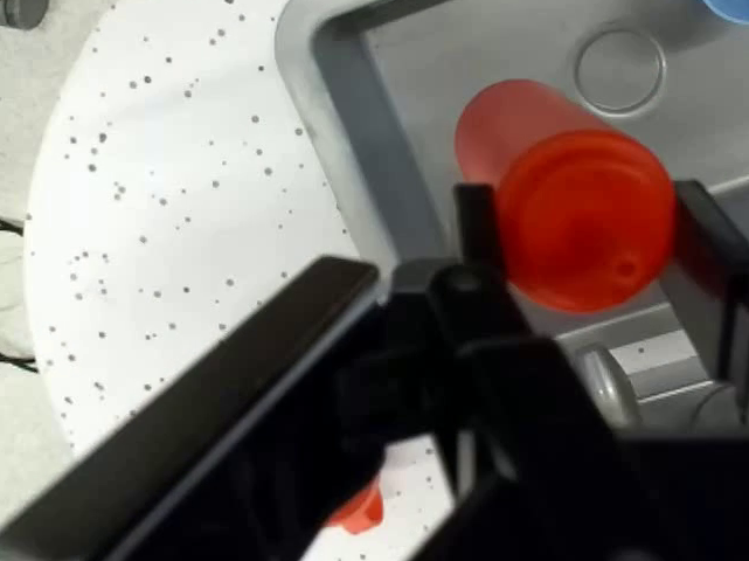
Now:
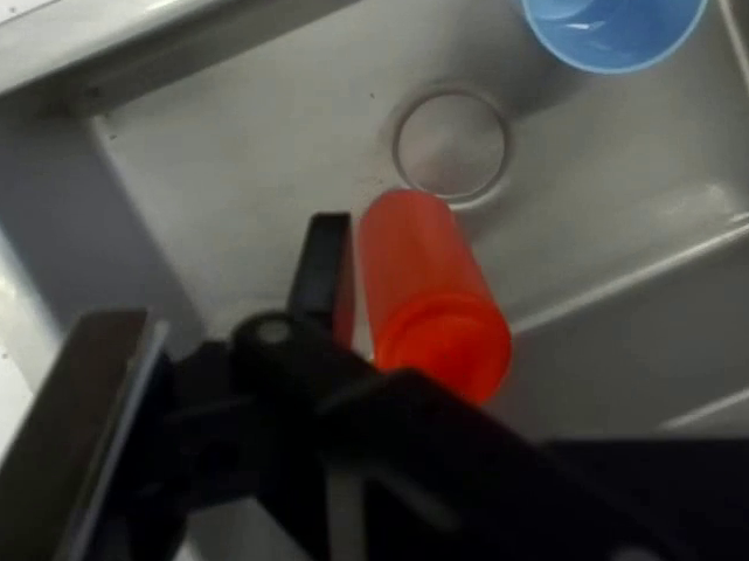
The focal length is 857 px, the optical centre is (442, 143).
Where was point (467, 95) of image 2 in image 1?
[634, 33]
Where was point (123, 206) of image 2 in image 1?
[381, 96]
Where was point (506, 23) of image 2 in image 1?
out of view
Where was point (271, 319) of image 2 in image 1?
on the gripper
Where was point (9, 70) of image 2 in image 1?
out of view
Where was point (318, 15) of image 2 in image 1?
out of view
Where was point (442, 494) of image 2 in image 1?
on the gripper
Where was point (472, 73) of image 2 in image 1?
[640, 16]
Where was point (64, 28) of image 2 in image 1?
out of view
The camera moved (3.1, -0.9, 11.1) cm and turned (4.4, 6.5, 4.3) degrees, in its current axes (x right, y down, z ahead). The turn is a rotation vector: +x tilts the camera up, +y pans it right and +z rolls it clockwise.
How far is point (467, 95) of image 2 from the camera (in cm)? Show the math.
In image 1: (634, 33)
Lens distortion: small
Without the rotation = (634, 33) rotated by (-4.4, -6.5, -4.3) degrees = (527, 91)
Parallax in x = 527 - 467 = 60 px
Pixels from centre = 527 - 442 = 85 px
Depth = (focal length · move right - pixels from centre · move ahead) / parallax = (857 · 3.1 - 85 · 11.1) / 60 = (2656.7 - 943.5) / 60 = 1713.2 / 60 = 28.6 cm
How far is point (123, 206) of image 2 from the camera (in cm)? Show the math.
In image 1: (381, 96)
Lens distortion: small
Without the rotation = (381, 96) rotated by (-4.4, -6.5, -4.3) degrees = (281, 170)
Parallax in x = 281 - 123 = 158 px
Pixels from centre = 281 - 442 = -161 px
Depth = (focal length · move right - pixels from centre · move ahead) / parallax = (857 · 3.1 - (-161) · 11.1) / 158 = (2656.7 - (-1787.1)) / 158 = 4443.8 / 158 = 28.1 cm
